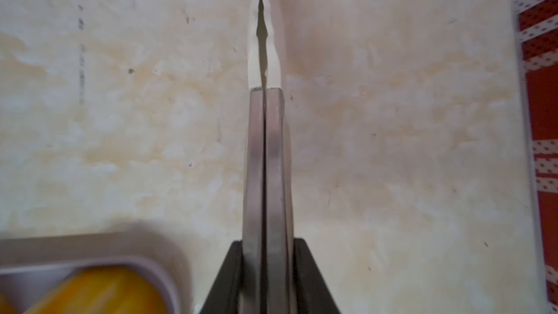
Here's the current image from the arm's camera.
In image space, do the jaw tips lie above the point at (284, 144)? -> No.
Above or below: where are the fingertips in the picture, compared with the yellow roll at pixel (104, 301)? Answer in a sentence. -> In the picture, the fingertips are above the yellow roll at pixel (104, 301).
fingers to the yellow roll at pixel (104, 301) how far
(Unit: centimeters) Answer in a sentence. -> Measured at the fingertips, my distance to the yellow roll at pixel (104, 301) is 9.9 cm.
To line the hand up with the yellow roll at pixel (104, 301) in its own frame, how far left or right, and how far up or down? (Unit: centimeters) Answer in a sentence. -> Move the gripper 8.7 cm to the left and 4.8 cm down.
